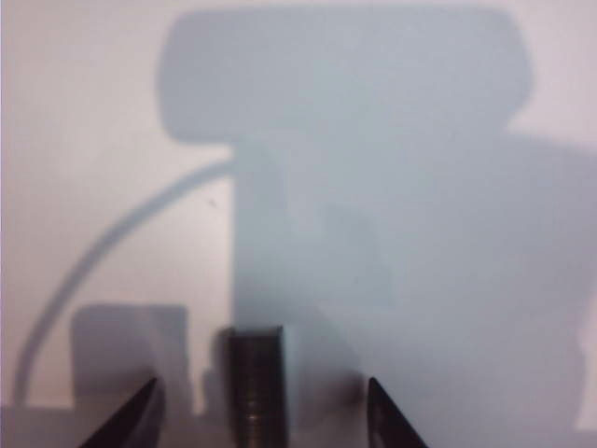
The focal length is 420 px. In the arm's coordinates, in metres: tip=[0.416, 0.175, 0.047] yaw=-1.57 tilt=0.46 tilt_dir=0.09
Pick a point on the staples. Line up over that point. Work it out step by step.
Staples: pixel (256, 386)
Going straight down, the gripper lands at: (266, 380)
Gap right in the picture ≈ -0.003 m
Gap up in the picture ≈ -0.001 m
Picture right, in the arm's axes = (cos(yaw), sin(yaw)) = (cos(-1.57), sin(-1.57)) = (0.001, -1.000)
Picture up, in the arm's axes = (-sin(yaw), cos(yaw)) = (1.000, 0.001)
Move = gap right · picture right + gap up · picture up = -0.003 · (0.001, -1.000) + (-0.001) · (1.000, 0.001) = (-0.001, 0.003) m
New position = tip + move = (0.416, 0.175) + (-0.001, 0.003) = (0.415, 0.178) m
Length of the move = √((-0.001)² + 0.003²) = 0.003 m
Lined up to begin with (within 0.02 m)? 0.003 < 0.02, so yes
